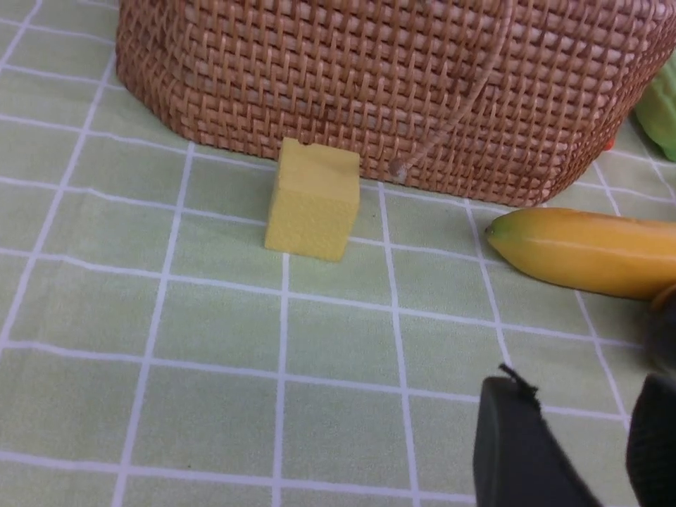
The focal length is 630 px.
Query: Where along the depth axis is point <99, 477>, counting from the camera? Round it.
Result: 18 centimetres.
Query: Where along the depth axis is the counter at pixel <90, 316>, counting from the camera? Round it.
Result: 22 centimetres.
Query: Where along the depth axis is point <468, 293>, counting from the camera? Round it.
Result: 29 centimetres.
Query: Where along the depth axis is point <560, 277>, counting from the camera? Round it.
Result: 29 centimetres.
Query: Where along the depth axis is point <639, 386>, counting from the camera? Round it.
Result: 28 centimetres.
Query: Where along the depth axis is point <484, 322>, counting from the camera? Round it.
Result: 28 centimetres.
